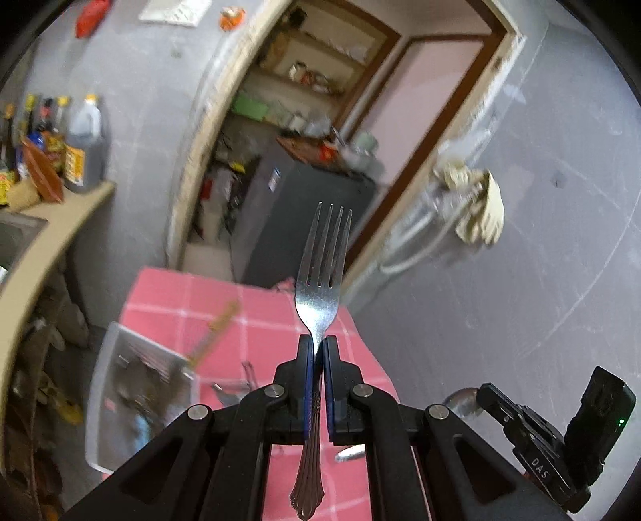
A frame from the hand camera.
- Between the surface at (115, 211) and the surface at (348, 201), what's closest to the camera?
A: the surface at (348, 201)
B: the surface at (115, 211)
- B
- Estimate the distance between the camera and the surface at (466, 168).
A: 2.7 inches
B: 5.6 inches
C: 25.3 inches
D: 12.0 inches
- C
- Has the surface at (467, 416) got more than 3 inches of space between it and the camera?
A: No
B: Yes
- B
